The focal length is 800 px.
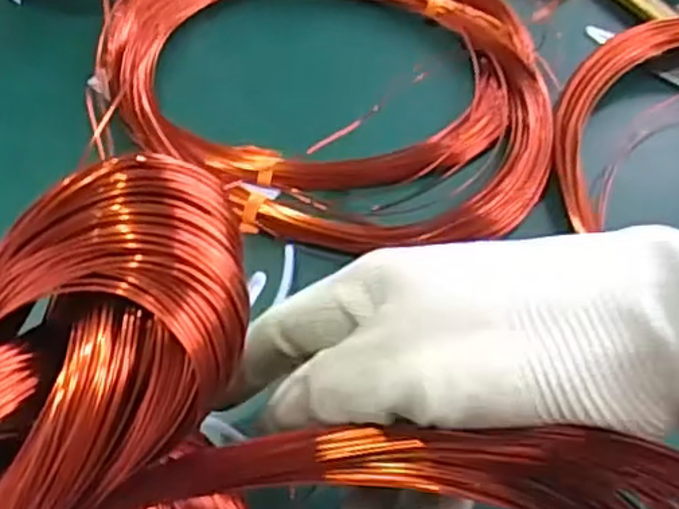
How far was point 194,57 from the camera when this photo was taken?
0.406m

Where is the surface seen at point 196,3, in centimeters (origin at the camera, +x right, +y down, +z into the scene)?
(-7.5, -13.2, 41.4)

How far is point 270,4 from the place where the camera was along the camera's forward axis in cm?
42.2

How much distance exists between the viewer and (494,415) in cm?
20.7

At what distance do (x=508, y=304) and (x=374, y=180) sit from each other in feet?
0.589

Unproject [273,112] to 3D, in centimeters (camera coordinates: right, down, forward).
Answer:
(-3.3, -7.1, 39.7)

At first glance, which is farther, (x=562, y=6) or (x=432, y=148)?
(x=562, y=6)

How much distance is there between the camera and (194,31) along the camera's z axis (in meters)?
0.411

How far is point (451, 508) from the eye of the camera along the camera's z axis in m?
0.246

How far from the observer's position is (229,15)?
0.417 m

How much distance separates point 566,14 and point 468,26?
2.26 inches

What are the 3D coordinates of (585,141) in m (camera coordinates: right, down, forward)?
(0.114, -0.053, 0.391)

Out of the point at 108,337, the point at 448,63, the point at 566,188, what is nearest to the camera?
the point at 108,337

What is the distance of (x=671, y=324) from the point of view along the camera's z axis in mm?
196

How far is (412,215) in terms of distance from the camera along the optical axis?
360 millimetres

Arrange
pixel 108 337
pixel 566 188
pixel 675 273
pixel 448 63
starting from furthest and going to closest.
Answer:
pixel 448 63 → pixel 566 188 → pixel 675 273 → pixel 108 337

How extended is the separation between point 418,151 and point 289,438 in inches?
7.31

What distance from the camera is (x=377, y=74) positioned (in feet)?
1.328

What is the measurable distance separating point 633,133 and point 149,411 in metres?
0.303

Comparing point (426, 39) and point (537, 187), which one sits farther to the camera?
point (426, 39)

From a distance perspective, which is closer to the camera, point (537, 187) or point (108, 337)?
point (108, 337)

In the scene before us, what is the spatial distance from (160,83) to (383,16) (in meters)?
0.121

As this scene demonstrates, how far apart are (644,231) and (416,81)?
20.9 centimetres
